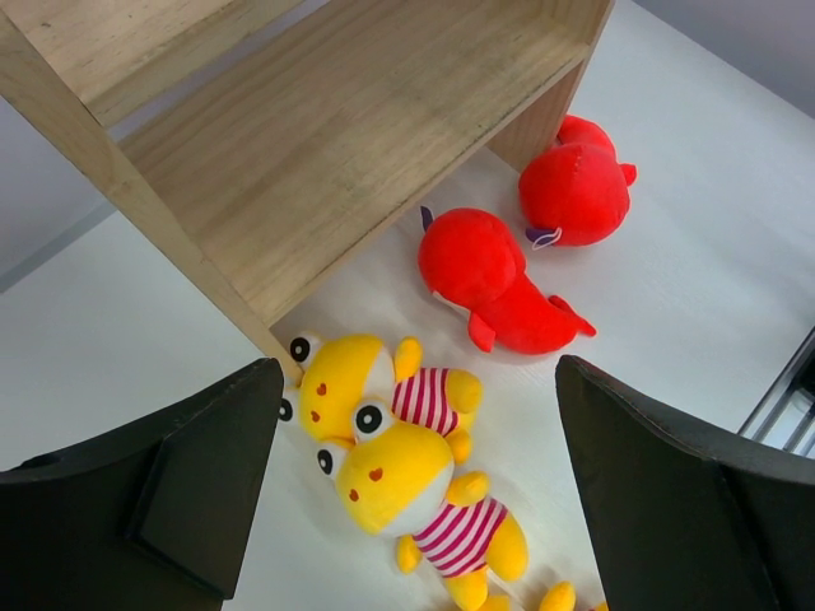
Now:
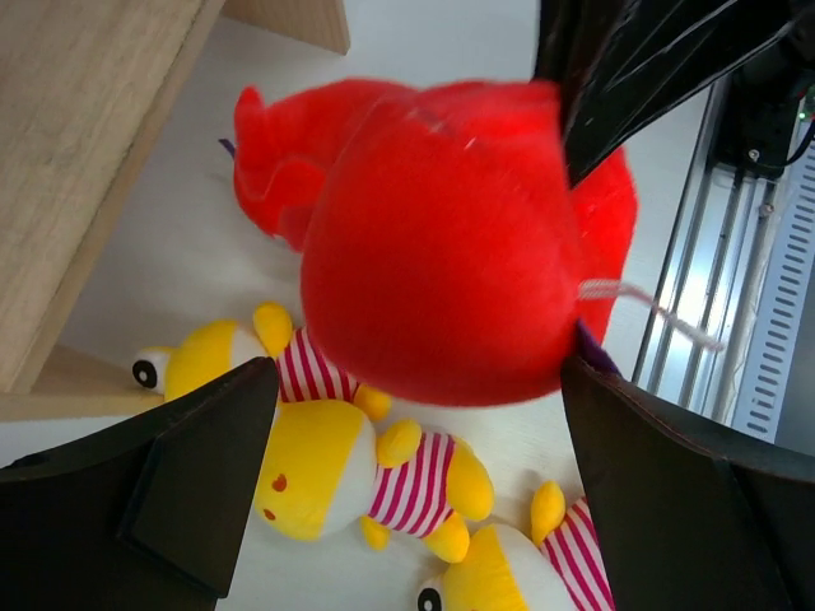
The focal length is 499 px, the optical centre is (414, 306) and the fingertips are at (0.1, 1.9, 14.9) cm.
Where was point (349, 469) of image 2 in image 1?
[429, 488]
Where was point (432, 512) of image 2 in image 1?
[467, 558]
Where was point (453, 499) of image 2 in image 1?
[492, 554]
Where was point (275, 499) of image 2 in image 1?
[366, 485]
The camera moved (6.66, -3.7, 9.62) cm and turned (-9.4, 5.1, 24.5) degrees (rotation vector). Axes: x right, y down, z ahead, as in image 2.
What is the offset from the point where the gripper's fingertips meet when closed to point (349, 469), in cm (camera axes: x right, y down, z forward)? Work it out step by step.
In image 1: (429, 488)
Lens distortion: small
Without the rotation = (429, 488) rotated by (9.4, -5.1, -24.5) degrees = (440, 389)
Disparity in x = 440 - 349 = 91 px
Pixels from centre = 440 - 414 = 26 px
Depth = (focal length * move right - pixels from centre * move ahead) / disparity = (499 * 6.66 - 26 * 9.62) / 91 = (3323.34 - 250.12) / 91 = 3073.22 / 91 = 33.8 cm
Right of the camera = (x - centre x) * depth / focal length = (349 - 414) * 33.8 / 499 = -4.4 cm
Down from the camera = (y - centre y) * depth / focal length = (469 - 306) * 33.8 / 499 = 11.0 cm
From the fingertips = (right, down, depth) - fingertips = (-4.4, 11.0, 33.8) - (0.1, 1.9, 14.9) = (-4.5, 9.1, 18.9) cm
If I closed now, would that point be between the fingertips? no
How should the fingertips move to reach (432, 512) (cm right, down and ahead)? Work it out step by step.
In image 1: (467, 558)
Lens distortion: small
Without the rotation = (467, 558) rotated by (9.4, -5.1, -24.5) degrees = (498, 431)
Disparity in y = 431 - 512 = -81 px
Pixels from centre = 431 - 306 = 125 px
Depth = (focal length * move down - pixels from centre * move ahead) / disparity = (499 * (-3.7) - 125 * 9.62) / (-81) = (-1846.3 - 1202.5) / (-81) = -3048.8 / (-81) = 37.6 cm
Right of the camera = (x - centre x) * depth / focal length = (432 - 414) * 37.6 / 499 = 1.4 cm
Down from the camera = (y - centre y) * depth / focal length = (512 - 306) * 37.6 / 499 = 15.5 cm
From the fingertips = (right, down, depth) - fingertips = (1.4, 15.5, 37.6) - (0.1, 1.9, 14.9) = (1.3, 13.6, 22.7) cm
If I closed now, would that point be between the fingertips? no
